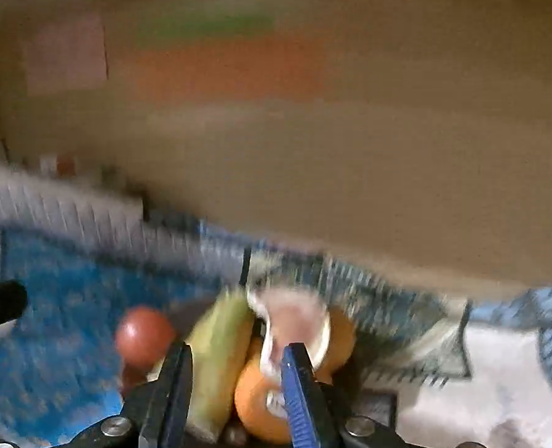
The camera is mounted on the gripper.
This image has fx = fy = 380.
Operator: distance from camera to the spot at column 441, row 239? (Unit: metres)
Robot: The range from the camera to the spot at column 441, row 239 is 0.355 m.
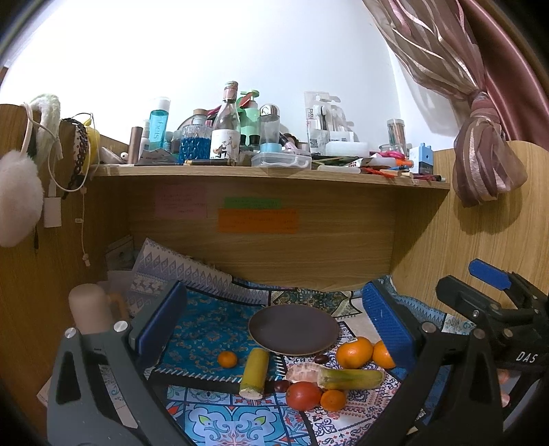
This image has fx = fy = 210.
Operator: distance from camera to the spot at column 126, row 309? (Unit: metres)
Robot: The range from the camera to the spot at column 126, row 309 is 0.313 m.
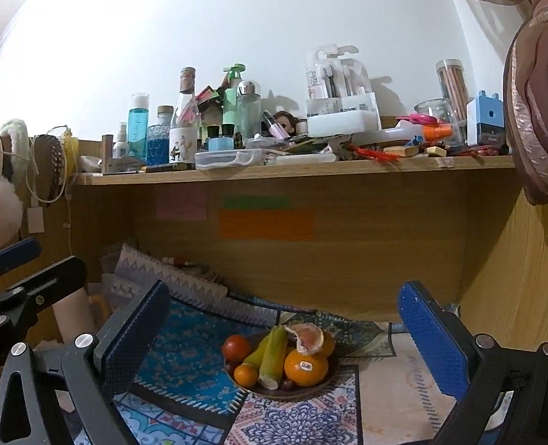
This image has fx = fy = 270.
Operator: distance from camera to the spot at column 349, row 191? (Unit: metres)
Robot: The range from the camera to the spot at column 349, row 191 is 0.502 m.
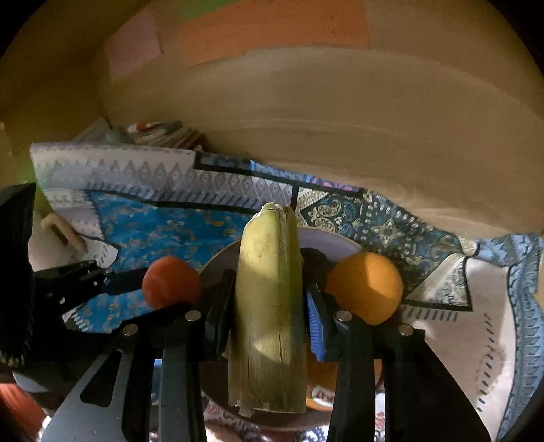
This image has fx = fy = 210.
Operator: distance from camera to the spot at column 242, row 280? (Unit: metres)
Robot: The range from the camera to the spot at column 242, row 280 is 0.097 m.
